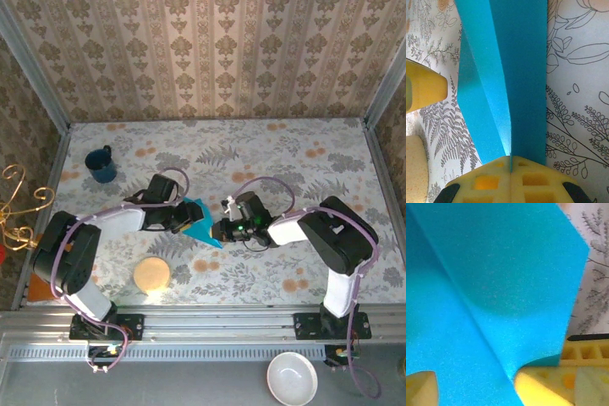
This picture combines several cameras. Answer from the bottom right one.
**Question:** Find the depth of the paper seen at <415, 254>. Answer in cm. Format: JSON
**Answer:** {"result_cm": 10.0}

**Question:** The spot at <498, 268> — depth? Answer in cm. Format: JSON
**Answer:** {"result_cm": 10.8}

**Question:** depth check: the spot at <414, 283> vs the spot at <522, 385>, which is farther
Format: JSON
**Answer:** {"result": "spot at <522, 385>"}

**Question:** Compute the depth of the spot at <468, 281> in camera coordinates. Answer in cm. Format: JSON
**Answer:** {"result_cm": 10.9}

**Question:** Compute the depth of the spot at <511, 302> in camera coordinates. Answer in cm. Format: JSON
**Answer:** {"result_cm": 11.9}

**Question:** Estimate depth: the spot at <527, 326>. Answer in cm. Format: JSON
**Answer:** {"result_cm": 12.9}

